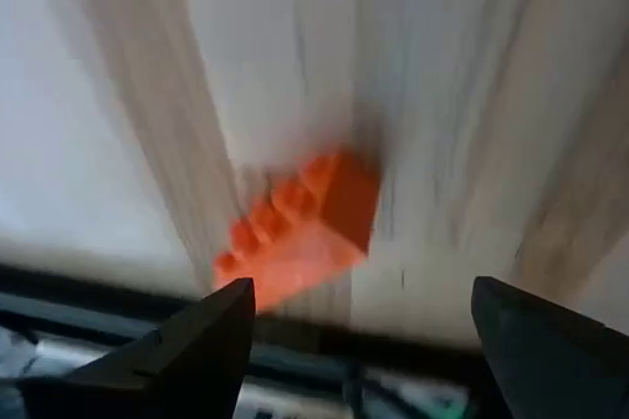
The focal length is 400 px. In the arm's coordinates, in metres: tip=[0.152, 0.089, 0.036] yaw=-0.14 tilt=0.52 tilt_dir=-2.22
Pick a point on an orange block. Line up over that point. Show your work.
Orange block: pixel (303, 230)
Spot straight below the gripper: (380, 229)
Error right in the image ~ -0.023 m
Error up in the image ~ 0.003 m
Image right, in the arm's axes = (cos(yaw), sin(yaw)) = (cos(-0.14), sin(-0.14)) = (0.990, -0.140)
Image up, in the arm's axes = (-sin(yaw), cos(yaw)) = (0.140, 0.990)
Move = error right * image right + error up * image up = -0.023 * (0.990, -0.140) + 0.003 * (0.140, 0.990) = (-0.022, 0.006) m
Goal = tip + move = (0.152, 0.089) + (-0.022, 0.006) = (0.130, 0.095) m
Distance to move = sqrt((-0.022)**2 + 0.006**2) = 0.023 m
Lined up already (within 0.02 m)? 0.023 >= 0.02, so no
